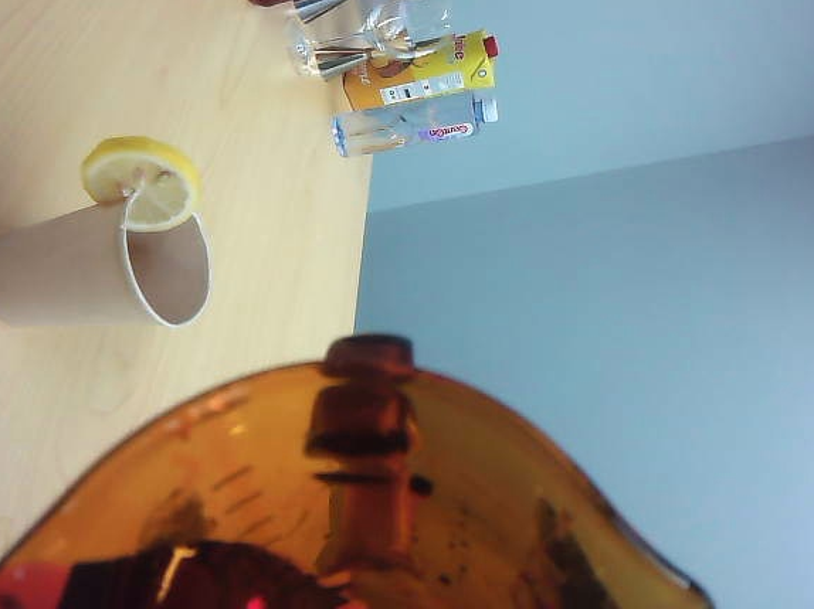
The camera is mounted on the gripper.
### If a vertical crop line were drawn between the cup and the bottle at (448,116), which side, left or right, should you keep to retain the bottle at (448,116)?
right

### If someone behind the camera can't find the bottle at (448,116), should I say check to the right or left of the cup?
right

